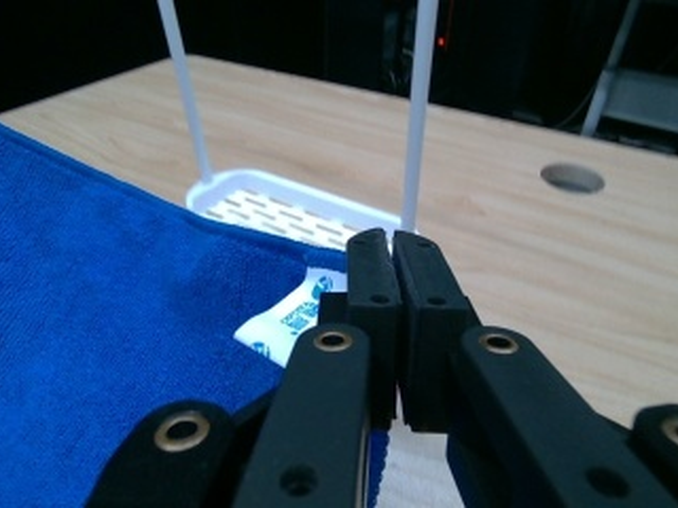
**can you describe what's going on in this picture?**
a black robot gripper with its jaws together is reaching over a light wooden table. a blue towel with a white tag is spread out on the left, and a white slotted tray with upright posts sits behind it. the background is mostly dark.

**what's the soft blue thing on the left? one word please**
towel

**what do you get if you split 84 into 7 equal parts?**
each part would be 12.

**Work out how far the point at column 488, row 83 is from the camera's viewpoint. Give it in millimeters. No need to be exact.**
1642

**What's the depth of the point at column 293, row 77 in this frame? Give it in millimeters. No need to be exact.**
576

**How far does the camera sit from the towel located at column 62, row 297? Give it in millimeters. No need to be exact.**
171

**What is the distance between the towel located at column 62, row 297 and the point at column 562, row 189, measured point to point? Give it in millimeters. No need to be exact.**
340

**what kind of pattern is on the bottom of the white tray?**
rows of small slots

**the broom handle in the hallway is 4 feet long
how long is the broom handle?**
4 feet

